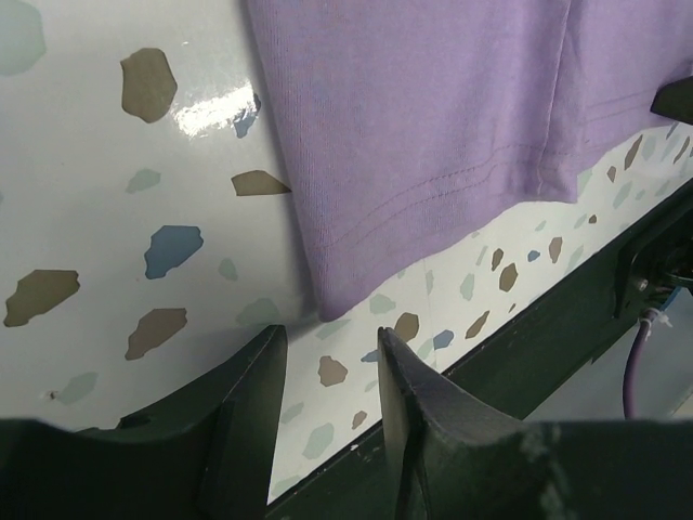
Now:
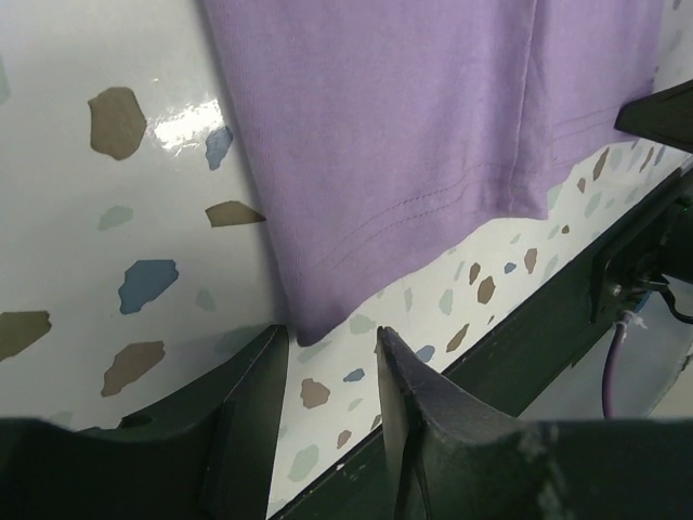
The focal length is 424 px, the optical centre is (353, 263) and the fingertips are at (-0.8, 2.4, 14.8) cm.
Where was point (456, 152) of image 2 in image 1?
[485, 130]
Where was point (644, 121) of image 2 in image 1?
[682, 104]
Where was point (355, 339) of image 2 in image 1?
[374, 319]
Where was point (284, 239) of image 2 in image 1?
[309, 212]
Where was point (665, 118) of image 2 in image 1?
out of view
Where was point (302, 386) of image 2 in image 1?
[320, 363]
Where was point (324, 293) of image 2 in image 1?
[347, 268]
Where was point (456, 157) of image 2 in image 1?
[485, 136]
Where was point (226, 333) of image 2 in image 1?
[247, 304]
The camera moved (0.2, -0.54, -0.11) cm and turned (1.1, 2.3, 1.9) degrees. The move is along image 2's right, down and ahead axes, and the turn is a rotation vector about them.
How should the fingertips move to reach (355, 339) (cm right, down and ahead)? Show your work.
In image 1: (374, 319)
Lens distortion: small
Without the rotation = (374, 319) rotated by (-1.1, -2.3, -1.9) degrees = (359, 327)
Disparity in y = 327 - 339 = -12 px
Pixels from centre = 327 - 263 = 64 px
Depth = (focal length * move down - pixels from centre * move ahead) / disparity = (424 * (-0.54) - 64 * (-0.11)) / (-12) = (-228.96 - (-7.04)) / (-12) = -221.92 / (-12) = 18.5 cm
Right of the camera = (x - centre x) * depth / focal length = (355 - 353) * 18.5 / 424 = 0.1 cm
Down from the camera = (y - centre y) * depth / focal length = (339 - 263) * 18.5 / 424 = 3.3 cm
From the fingertips = (right, down, depth) - fingertips = (0.1, 3.3, 18.5) - (-0.8, 2.4, 14.8) = (0.9, 0.9, 3.7) cm
Would closing now pinch that exact spot? no
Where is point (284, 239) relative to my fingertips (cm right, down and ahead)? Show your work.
In image 1: (309, 212)
Lens distortion: small
Without the rotation = (309, 212) rotated by (-1.1, -2.3, -1.9) degrees = (290, 222)
Disparity in y = 222 - 239 = -17 px
Pixels from centre = 222 - 263 = -41 px
Depth = (focal length * move down - pixels from centre * move ahead) / disparity = (424 * (-0.54) - (-41) * (-0.11)) / (-17) = (-228.96 - 4.51) / (-17) = -233.47 / (-17) = 13.7 cm
Right of the camera = (x - centre x) * depth / focal length = (284 - 353) * 13.7 / 424 = -2.2 cm
Down from the camera = (y - centre y) * depth / focal length = (239 - 263) * 13.7 / 424 = -0.8 cm
From the fingertips = (right, down, depth) - fingertips = (-2.2, -0.8, 13.7) - (-0.8, 2.4, 14.8) = (-1.4, -3.2, -1.1) cm
Would closing now pinch that exact spot? no
